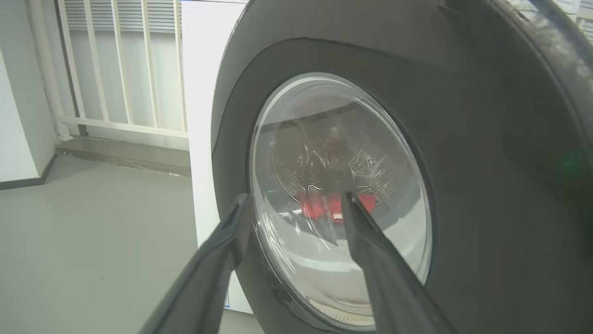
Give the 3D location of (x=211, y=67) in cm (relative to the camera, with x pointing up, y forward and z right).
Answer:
(19.6, 38.5, -15.1)

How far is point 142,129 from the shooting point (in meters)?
1.39

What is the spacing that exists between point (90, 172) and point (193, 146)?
1496mm

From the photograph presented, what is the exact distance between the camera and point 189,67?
38.8 centimetres

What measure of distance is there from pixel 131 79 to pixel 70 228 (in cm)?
88.4

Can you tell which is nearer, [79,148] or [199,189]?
[199,189]

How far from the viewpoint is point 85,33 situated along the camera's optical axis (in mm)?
1186

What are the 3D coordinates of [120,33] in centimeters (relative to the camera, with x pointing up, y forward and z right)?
(80.0, 116.7, -97.0)

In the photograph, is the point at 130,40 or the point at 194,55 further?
the point at 130,40

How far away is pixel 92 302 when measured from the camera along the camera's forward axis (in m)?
0.62

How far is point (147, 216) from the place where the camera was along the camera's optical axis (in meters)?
1.04

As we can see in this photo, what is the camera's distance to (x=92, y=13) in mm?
1134

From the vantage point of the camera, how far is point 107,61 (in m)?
1.25

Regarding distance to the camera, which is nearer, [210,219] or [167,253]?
[210,219]

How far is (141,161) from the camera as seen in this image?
1403 millimetres

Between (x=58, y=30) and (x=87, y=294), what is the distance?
4.977 ft

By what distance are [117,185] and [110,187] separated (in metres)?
0.04

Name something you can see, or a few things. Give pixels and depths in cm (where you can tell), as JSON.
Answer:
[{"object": "white railing", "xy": [120, 70], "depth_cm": 123.9}, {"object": "clothes", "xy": [314, 206]}, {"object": "low step", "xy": [120, 155], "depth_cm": 139.2}]
